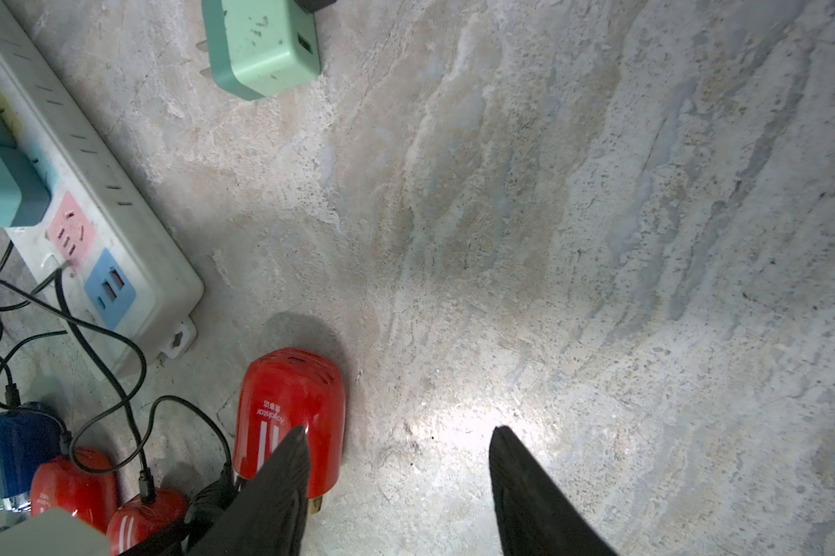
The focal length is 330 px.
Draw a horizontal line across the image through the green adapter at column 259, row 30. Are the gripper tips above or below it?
Below

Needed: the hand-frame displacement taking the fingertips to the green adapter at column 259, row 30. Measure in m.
0.062 meters to the left / 0.107 meters up / 0.113 meters forward

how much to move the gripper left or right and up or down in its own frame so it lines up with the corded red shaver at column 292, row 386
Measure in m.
0.048 meters to the left / 0.032 meters down

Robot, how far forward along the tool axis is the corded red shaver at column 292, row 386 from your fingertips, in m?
0.050 meters

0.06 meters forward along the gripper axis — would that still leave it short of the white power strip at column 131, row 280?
Yes

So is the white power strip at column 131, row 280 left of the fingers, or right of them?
Left

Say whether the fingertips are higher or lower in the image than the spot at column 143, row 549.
Higher

